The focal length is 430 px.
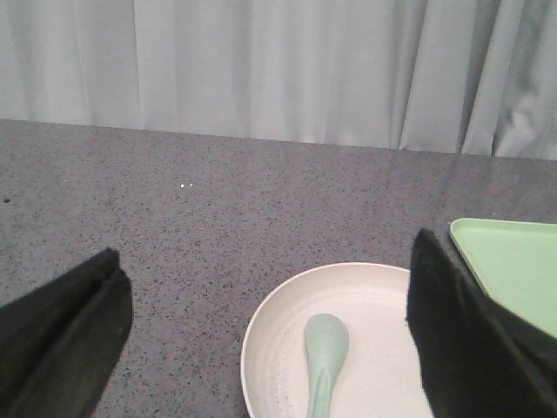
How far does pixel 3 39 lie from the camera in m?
0.659

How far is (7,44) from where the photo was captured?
0.662 meters

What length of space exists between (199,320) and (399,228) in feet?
0.890

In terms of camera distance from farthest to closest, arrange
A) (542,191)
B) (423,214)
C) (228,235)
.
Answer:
(542,191), (423,214), (228,235)

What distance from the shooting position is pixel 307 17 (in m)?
0.641

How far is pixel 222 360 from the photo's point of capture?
33.8 centimetres

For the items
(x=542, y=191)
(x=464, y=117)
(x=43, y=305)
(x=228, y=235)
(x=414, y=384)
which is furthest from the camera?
(x=464, y=117)

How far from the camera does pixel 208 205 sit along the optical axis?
1.748 feet

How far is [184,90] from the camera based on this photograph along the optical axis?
0.697 metres

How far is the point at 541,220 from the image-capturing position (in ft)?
1.849

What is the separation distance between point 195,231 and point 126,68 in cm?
34.3

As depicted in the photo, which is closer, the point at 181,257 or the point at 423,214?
the point at 181,257

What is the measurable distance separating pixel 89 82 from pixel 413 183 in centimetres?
53.3

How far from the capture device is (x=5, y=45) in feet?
2.175

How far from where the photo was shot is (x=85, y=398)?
81 millimetres

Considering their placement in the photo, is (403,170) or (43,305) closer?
(43,305)

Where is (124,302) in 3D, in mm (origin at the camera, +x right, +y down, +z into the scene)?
(-34, 25, 93)

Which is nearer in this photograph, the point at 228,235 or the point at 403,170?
the point at 228,235

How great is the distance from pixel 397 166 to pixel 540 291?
29.4 cm

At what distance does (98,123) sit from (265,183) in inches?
12.94

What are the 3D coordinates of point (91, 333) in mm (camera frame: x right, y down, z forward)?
(-35, 27, 81)

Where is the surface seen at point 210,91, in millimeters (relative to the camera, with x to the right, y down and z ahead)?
(-113, -161, 698)

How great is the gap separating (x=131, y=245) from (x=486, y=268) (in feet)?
1.241
